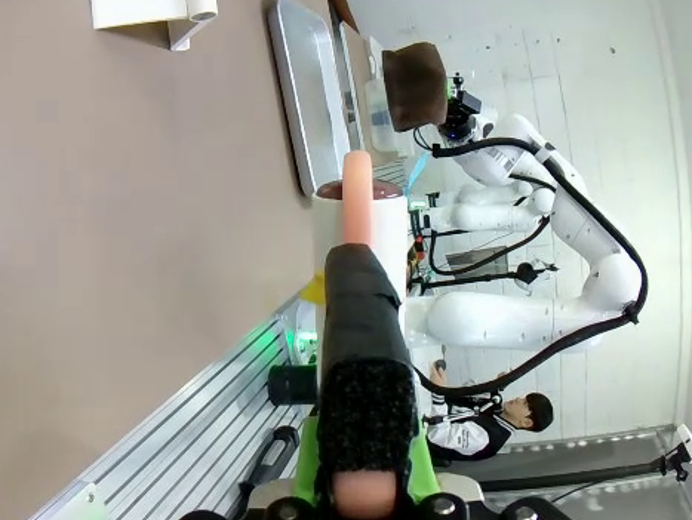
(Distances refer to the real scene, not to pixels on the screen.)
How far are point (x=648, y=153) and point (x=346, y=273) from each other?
3.863 m
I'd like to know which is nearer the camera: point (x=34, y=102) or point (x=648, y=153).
point (x=34, y=102)
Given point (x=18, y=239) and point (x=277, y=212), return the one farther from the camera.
point (x=277, y=212)
